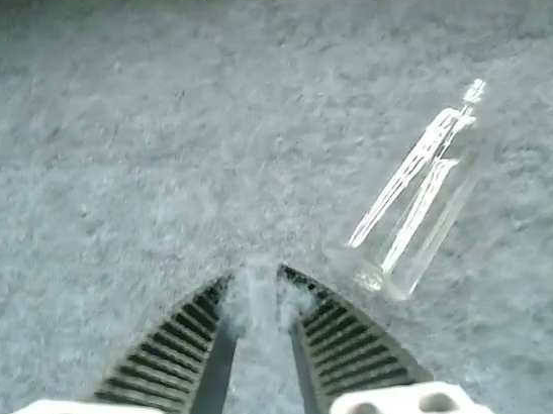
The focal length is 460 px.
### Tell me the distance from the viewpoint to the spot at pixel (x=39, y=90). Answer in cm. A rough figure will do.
The camera is 34 centimeters from the spot at pixel (x=39, y=90).

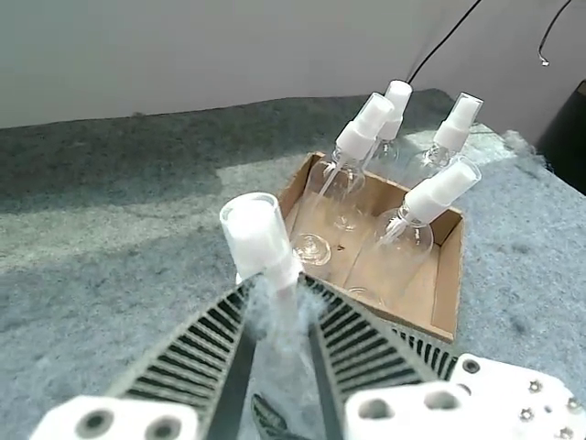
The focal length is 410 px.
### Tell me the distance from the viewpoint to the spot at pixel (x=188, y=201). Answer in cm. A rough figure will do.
The camera is 36 centimeters from the spot at pixel (x=188, y=201).

